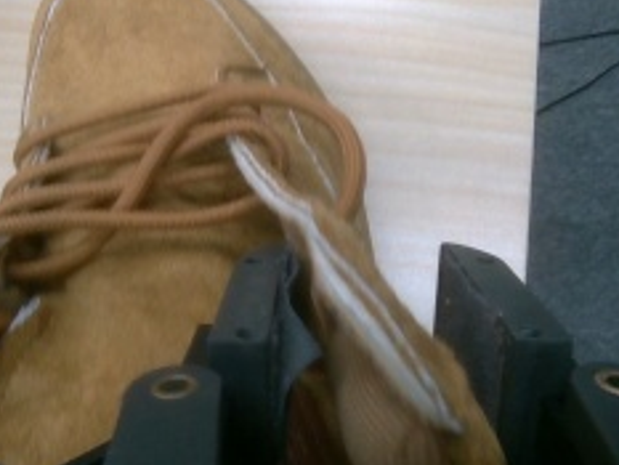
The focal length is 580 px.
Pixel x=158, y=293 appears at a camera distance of 15.3 centimeters.
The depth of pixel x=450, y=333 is 10.1 centimeters.
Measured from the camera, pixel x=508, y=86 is 23.3 centimeters away.
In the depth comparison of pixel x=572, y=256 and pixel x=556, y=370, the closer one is pixel x=556, y=370.
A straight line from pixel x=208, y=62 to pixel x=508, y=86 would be 12.6 centimeters long.
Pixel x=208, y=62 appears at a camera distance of 17.2 centimeters.
